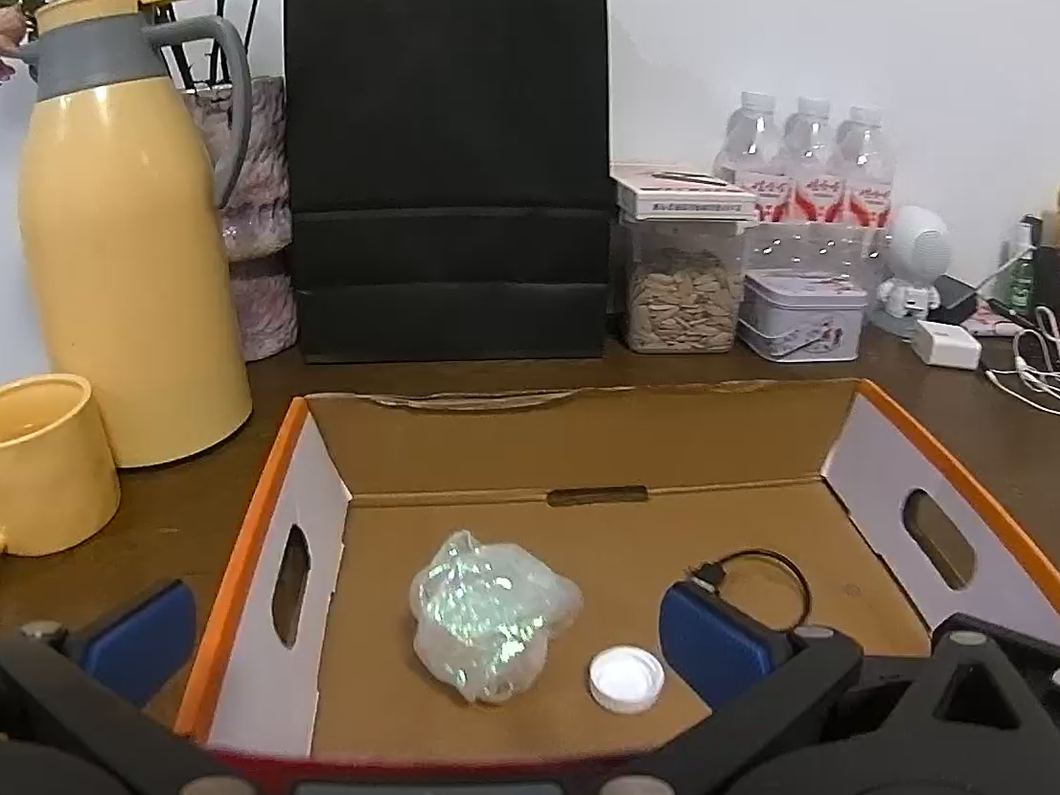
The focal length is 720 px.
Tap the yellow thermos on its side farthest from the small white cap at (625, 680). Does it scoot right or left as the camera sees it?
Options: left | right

right

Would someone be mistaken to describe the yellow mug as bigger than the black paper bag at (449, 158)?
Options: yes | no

yes

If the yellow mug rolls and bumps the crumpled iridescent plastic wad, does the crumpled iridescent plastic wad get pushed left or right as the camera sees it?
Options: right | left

right

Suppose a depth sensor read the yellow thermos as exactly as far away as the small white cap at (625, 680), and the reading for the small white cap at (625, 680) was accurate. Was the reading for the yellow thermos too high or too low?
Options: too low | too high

too low

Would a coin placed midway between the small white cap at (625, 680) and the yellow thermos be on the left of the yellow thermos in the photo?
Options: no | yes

no

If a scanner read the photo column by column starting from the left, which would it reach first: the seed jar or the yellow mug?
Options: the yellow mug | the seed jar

the yellow mug

